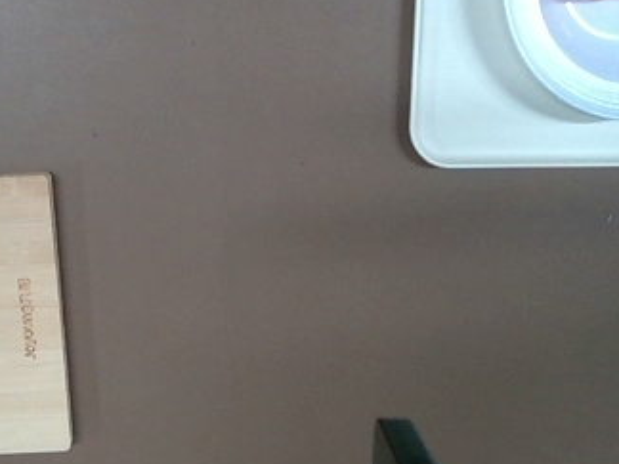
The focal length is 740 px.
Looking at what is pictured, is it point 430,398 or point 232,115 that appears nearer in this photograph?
point 232,115

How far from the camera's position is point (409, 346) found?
2.153 feet

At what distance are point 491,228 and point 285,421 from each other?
0.785 ft

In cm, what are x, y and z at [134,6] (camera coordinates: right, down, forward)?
(-13.4, -17.3, 54.6)

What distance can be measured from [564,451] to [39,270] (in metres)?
0.485

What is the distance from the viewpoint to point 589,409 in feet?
2.289

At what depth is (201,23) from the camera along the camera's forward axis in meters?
0.559

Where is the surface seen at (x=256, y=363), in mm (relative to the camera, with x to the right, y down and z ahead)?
(-46, 111, 638)

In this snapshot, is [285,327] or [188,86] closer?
[188,86]

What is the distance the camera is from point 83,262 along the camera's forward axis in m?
0.591

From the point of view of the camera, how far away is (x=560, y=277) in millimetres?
661

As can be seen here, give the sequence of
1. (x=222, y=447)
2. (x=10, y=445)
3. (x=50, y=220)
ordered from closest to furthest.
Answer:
(x=50, y=220)
(x=10, y=445)
(x=222, y=447)

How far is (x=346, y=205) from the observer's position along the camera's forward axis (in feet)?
2.020

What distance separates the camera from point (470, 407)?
67.9 cm

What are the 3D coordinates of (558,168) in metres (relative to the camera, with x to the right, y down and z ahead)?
(0.201, -0.053, 0.637)

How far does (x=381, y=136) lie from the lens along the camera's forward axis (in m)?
0.606

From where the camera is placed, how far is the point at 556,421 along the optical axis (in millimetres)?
696

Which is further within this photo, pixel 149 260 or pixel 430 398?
pixel 430 398

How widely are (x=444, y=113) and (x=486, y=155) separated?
50 millimetres

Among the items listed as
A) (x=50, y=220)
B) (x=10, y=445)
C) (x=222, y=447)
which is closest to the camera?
(x=50, y=220)

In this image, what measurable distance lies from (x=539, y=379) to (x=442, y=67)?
285 mm

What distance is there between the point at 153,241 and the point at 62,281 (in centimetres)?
8.3

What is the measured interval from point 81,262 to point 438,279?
0.975 ft
